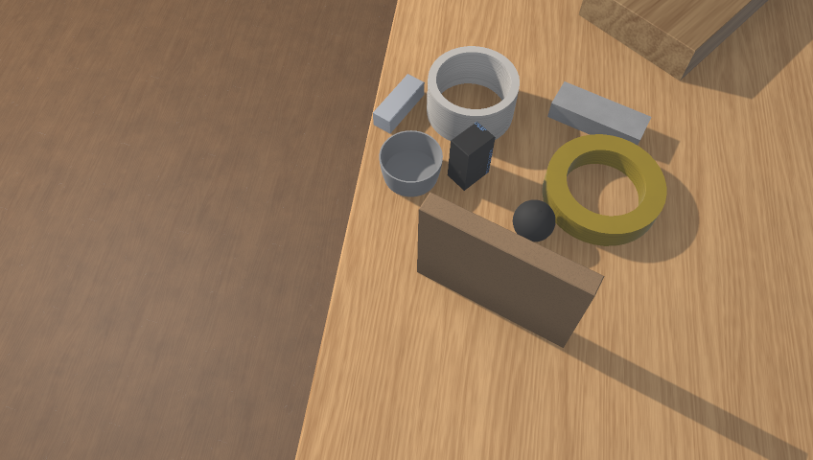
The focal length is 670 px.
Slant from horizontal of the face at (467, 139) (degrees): 0 degrees
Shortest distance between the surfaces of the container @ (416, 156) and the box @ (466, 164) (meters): 0.006 m
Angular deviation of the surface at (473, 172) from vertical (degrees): 0 degrees
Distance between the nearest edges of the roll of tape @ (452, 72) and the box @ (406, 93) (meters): 0.007 m
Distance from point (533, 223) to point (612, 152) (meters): 0.126 m
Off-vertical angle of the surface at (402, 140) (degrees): 5 degrees
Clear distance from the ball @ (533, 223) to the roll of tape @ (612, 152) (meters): 0.006 m
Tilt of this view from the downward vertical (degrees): 29 degrees
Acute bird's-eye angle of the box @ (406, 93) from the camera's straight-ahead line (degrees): 35 degrees
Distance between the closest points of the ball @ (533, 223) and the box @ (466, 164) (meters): 0.055 m
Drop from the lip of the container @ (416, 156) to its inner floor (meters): 0.028 m
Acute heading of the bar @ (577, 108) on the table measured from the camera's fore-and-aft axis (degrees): 60 degrees
